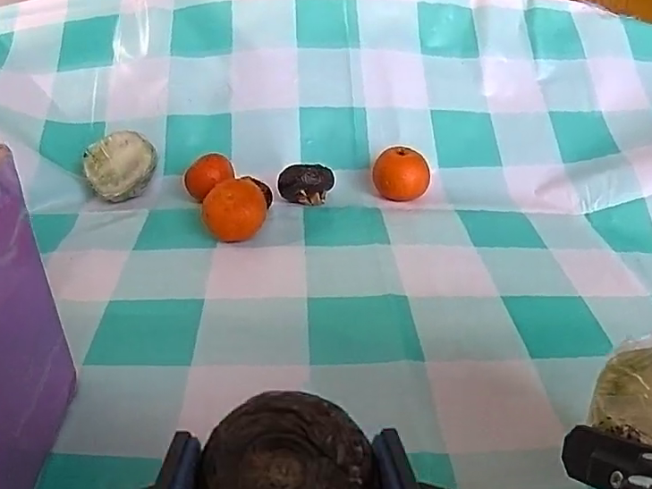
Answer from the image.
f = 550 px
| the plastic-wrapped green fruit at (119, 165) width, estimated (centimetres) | 5.7 |
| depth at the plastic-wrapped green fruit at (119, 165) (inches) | 15.9 |
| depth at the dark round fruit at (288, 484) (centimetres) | 10.5 |
